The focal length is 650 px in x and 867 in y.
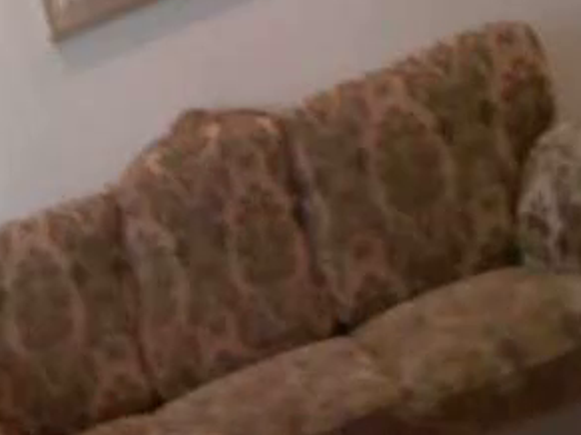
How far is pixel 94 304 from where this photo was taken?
1846mm

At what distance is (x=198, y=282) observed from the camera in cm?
187.7

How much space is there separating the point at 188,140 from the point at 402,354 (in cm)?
84.6

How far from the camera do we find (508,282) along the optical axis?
1689 mm

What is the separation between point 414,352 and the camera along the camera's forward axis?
146.5cm

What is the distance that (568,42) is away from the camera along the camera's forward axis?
2319 millimetres

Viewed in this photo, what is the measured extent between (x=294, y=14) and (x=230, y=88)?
0.28 meters

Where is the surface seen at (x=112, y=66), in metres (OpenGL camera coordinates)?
(-0.603, 0.384, -2.160)

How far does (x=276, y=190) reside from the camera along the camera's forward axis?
1.94 meters

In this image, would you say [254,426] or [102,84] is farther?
[102,84]

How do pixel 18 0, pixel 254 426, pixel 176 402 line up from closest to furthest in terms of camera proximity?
pixel 254 426, pixel 176 402, pixel 18 0

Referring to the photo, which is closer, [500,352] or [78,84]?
[500,352]

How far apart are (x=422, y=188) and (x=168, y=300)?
0.76 meters

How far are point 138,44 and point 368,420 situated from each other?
1.34m

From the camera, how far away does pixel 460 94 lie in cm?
197.0

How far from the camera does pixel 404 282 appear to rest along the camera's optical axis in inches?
74.27

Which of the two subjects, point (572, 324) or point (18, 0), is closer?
point (572, 324)

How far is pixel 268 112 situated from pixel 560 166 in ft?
2.89

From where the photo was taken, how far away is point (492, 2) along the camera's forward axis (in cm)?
229.1

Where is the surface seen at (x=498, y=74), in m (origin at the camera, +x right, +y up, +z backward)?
(0.584, 0.305, -1.983)

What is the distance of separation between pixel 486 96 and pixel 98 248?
117.0cm

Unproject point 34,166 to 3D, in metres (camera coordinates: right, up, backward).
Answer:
(-0.867, 0.132, -2.120)

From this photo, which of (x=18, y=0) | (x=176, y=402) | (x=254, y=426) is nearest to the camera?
(x=254, y=426)
